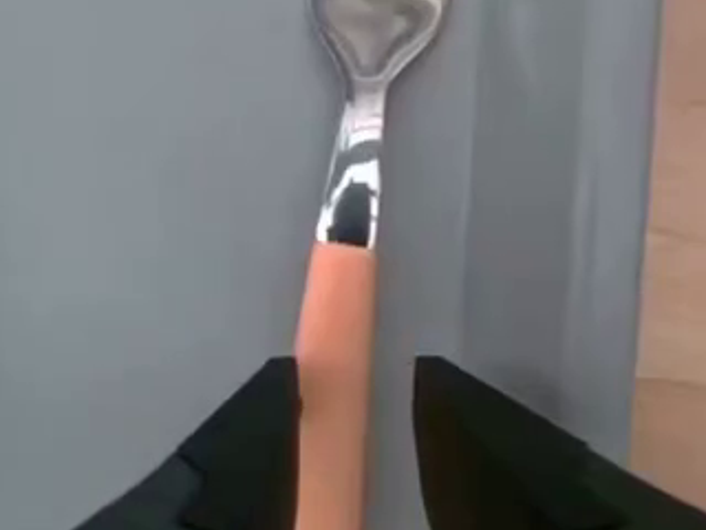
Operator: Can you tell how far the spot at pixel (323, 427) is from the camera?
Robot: Roughly 0.107 m.
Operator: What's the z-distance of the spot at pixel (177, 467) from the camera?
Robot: 0.068 m from the camera.
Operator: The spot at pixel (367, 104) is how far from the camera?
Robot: 0.115 m.
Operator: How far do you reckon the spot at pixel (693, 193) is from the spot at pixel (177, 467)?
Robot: 0.090 m
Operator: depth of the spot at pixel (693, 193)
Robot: It's about 0.116 m away.
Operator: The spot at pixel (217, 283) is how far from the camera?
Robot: Its depth is about 0.118 m.
